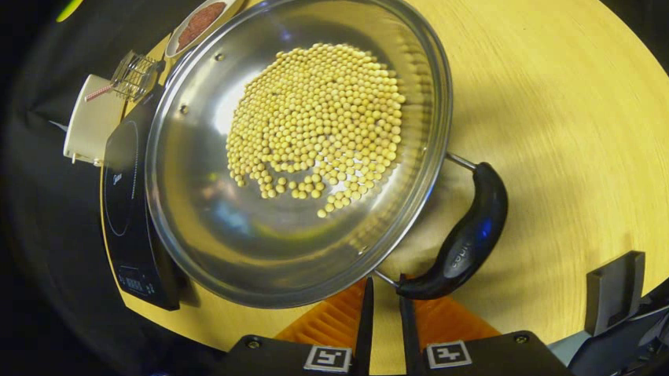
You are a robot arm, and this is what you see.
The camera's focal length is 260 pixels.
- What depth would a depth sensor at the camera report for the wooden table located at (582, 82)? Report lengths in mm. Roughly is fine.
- 127 mm.
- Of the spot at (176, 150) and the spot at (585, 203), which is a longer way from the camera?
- The spot at (176, 150).
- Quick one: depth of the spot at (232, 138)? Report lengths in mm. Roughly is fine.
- 224 mm.
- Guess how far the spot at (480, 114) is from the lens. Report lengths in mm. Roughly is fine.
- 169 mm.
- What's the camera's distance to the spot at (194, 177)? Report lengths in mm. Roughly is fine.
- 224 mm.
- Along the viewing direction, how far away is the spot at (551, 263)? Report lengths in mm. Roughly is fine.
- 133 mm.
